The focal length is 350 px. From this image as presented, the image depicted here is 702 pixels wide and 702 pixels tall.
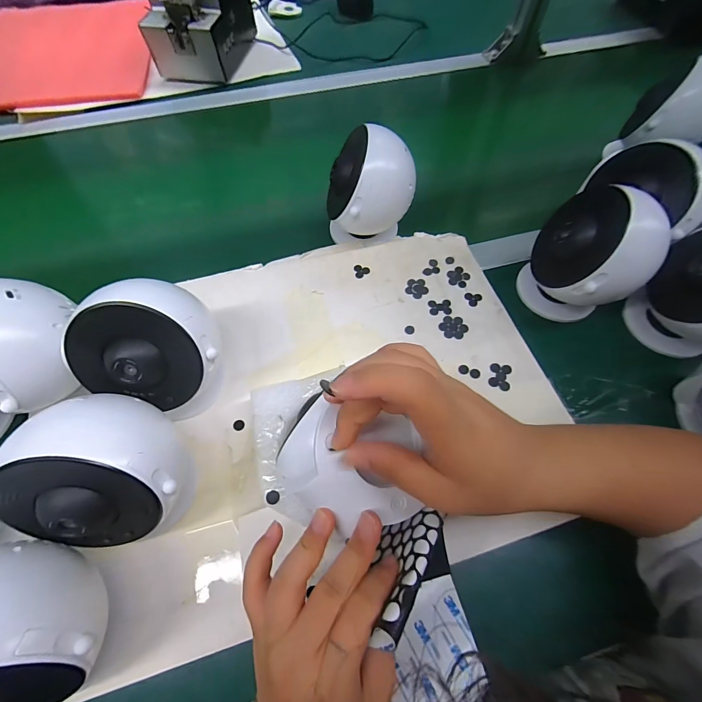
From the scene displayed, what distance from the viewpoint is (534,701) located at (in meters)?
0.23

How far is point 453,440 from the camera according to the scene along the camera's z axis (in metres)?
0.16

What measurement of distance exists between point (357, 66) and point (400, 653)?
0.86m

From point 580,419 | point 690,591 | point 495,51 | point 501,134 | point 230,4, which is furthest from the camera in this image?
point 501,134

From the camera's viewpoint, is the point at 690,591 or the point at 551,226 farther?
the point at 551,226

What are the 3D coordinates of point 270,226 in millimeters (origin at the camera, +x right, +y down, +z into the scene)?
(-292, -452, 1258)

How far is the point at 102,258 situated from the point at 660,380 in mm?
1447

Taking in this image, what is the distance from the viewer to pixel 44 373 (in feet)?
0.89

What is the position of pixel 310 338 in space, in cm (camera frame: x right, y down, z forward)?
(-4.3, -1.3, 37.0)

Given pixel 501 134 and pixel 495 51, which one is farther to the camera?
pixel 501 134

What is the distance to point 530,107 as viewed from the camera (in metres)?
1.33

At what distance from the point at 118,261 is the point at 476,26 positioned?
47.45 inches

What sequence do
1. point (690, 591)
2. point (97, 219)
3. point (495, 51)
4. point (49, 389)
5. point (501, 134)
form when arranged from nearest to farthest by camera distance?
point (690, 591) < point (49, 389) < point (495, 51) < point (97, 219) < point (501, 134)

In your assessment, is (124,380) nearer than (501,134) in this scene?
Yes

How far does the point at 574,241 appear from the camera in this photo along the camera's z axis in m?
0.32

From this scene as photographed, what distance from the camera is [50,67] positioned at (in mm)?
621

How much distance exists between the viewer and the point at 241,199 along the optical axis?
1.20 metres

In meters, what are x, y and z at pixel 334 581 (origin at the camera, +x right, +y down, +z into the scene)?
(-0.008, 0.120, 0.181)

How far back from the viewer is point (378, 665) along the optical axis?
18.4 cm

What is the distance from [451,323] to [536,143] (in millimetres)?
1350

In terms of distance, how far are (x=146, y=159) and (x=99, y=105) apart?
0.54 meters

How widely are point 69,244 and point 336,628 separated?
1.38m

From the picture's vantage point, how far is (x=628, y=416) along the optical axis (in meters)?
0.33
